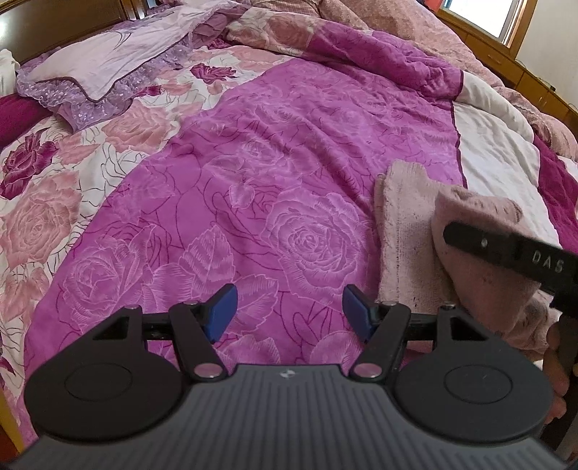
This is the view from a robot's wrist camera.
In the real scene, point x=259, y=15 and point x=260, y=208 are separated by 611 mm, point to point.
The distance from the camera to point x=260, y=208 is 261 mm.
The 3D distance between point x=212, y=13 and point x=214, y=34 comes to 65 mm.
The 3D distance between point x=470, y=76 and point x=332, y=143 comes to 547 mm.
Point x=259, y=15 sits 546 mm from the camera.
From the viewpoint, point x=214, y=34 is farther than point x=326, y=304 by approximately 350 mm.
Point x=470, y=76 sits 510 mm from the camera.
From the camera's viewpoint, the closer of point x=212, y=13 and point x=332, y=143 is point x=332, y=143.
